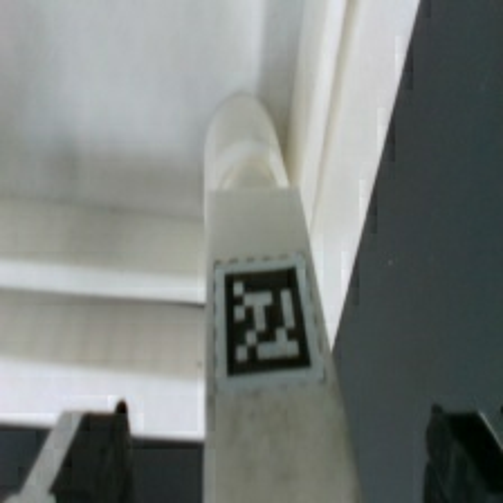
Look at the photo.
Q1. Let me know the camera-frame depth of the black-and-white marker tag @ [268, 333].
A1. Roughly 9.1 cm.

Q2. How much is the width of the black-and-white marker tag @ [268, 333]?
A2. About 2.6 cm.

